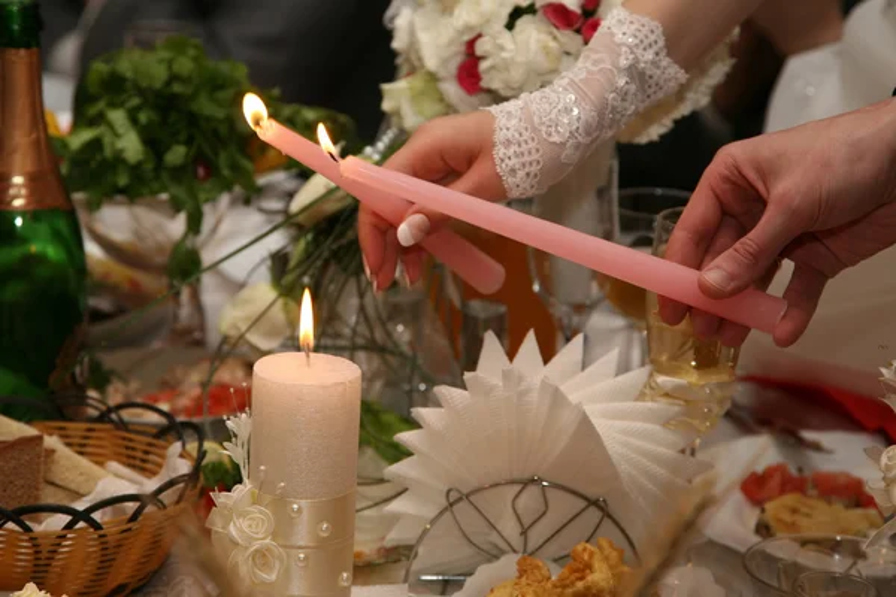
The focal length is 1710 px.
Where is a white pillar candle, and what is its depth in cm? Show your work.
Position in the image: (305, 421)
Edges: (303, 499), (306, 291)
Size in pixels = sqrt((306 - 303)^2 + (499 - 291)^2) = 208 px
Real size: about 10.0 cm
Depth = focal length * real size / size in pixels = 1710 * 10.0 / 208 = 82.2 cm
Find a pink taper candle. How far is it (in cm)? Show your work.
Position in the image: (574, 245)
Edges: (341, 164), (780, 317)
Size in pixels = sqrt((780 - 341)^2 + (317 - 164)^2) = 465 px
Real size: about 26.1 cm
Depth = focal length * real size / size in pixels = 1710 * 26.1 / 465 = 96.0 cm
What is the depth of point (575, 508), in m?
0.990
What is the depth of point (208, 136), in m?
1.423
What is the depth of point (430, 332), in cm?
127.7
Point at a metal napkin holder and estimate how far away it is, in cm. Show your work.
Position in the image: (524, 527)
Edges: (417, 539), (608, 509)
Size in pixels = sqrt((608 - 417)^2 + (539 - 509)^2) = 193 px
Real size: about 11.1 cm
Depth = focal length * real size / size in pixels = 1710 * 11.1 / 193 = 98.3 cm
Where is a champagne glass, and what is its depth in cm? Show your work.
Position in the image: (687, 357)
Edges: (657, 217), (705, 432)
Size in pixels = sqrt((705 - 657)^2 + (432 - 217)^2) = 220 px
Real size: about 13.5 cm
Depth = focal length * real size / size in pixels = 1710 * 13.5 / 220 = 104.9 cm
